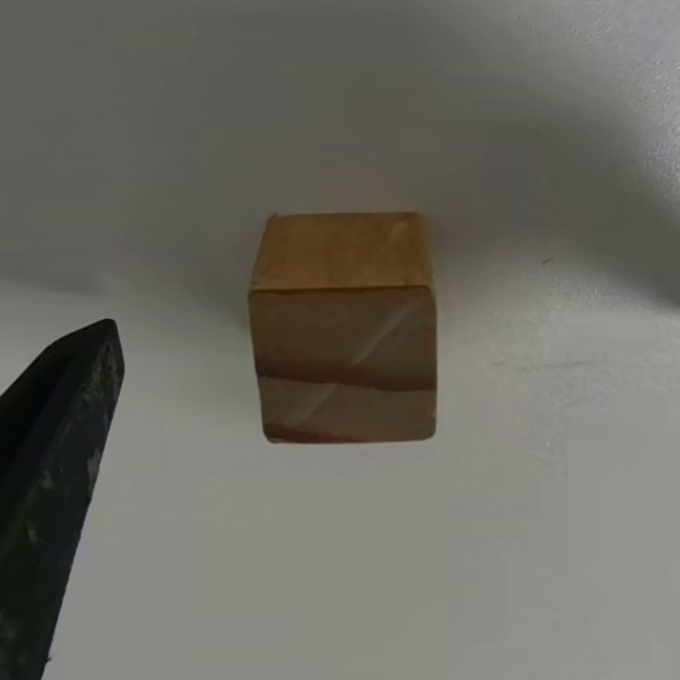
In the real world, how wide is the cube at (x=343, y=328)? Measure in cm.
2.5 centimeters

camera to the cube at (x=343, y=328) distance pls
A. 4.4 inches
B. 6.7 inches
A. 4.4 inches

